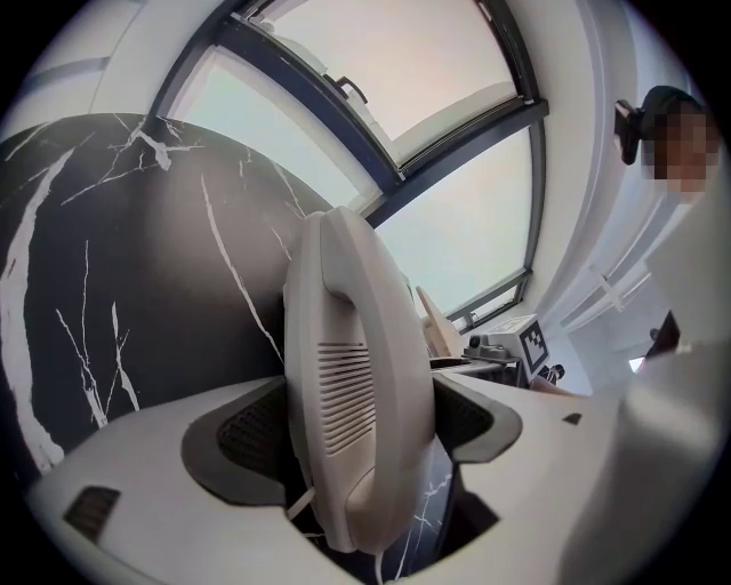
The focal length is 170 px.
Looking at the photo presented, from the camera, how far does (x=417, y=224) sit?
880mm

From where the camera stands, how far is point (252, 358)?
0.305 feet

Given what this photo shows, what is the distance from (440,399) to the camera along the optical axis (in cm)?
8.9

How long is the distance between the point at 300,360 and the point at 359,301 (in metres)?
0.048

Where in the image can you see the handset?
[355, 389]

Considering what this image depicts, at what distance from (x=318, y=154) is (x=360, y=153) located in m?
0.158

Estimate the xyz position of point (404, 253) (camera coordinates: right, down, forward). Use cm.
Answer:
(25.6, -24.5, 102.6)

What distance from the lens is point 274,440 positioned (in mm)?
80

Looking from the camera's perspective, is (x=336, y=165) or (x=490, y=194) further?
(x=490, y=194)

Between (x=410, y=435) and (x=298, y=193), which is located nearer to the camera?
(x=410, y=435)

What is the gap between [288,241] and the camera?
18.6 centimetres

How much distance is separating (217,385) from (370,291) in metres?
0.095

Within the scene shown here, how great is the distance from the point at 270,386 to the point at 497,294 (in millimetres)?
2222

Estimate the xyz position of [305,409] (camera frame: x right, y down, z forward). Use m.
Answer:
(-0.032, 0.066, 0.084)

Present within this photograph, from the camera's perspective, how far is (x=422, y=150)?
22.35 inches

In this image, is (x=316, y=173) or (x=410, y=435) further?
(x=316, y=173)

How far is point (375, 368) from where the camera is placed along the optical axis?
0.078 metres

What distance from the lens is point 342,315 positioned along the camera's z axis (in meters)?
0.102
